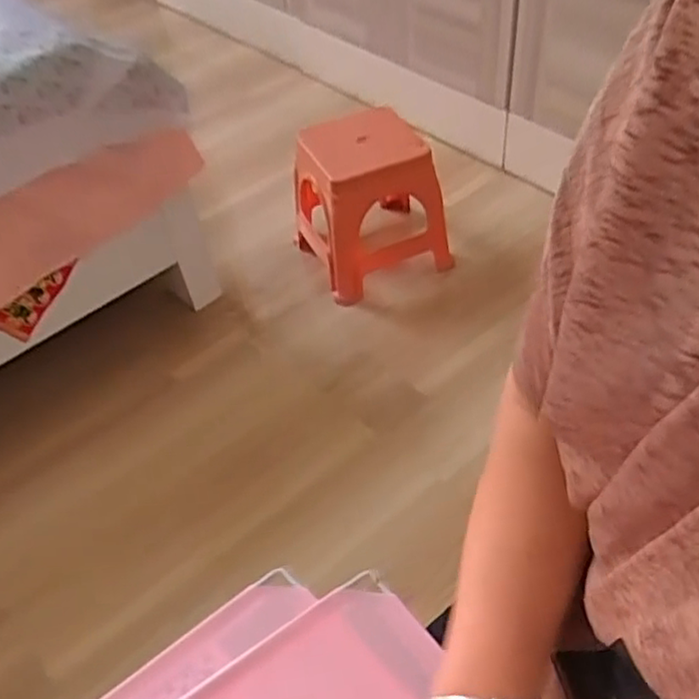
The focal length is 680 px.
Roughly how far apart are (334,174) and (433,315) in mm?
380

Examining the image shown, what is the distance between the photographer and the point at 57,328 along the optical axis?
1.436 meters

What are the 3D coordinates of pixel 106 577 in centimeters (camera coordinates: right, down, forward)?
(-42.2, 40.5, 116.5)

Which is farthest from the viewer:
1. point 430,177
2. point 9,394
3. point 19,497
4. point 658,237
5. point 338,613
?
point 430,177

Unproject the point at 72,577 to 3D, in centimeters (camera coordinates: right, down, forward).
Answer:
(-47.9, 40.4, 116.4)

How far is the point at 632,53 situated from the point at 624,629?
0.602ft

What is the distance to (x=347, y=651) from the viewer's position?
38.5cm

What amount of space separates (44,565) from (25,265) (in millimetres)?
542

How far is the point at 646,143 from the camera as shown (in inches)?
7.23

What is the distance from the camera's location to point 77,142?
131.9cm

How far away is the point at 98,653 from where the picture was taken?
99.8cm

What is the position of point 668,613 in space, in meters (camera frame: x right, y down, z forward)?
(0.107, 0.088, 0.205)

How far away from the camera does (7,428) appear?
1.411m

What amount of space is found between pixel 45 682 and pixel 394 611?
0.859 m

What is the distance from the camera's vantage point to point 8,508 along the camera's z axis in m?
1.247

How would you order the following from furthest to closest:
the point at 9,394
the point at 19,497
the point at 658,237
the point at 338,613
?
the point at 9,394, the point at 19,497, the point at 338,613, the point at 658,237

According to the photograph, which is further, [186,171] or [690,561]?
[186,171]

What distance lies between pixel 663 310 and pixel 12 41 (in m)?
1.340

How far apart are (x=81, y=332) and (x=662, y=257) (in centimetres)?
144.1

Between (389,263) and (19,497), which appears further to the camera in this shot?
(389,263)

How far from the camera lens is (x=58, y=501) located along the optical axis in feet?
4.095

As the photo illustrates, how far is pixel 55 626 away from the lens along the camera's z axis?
1.087 meters

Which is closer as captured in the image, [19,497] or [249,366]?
[19,497]
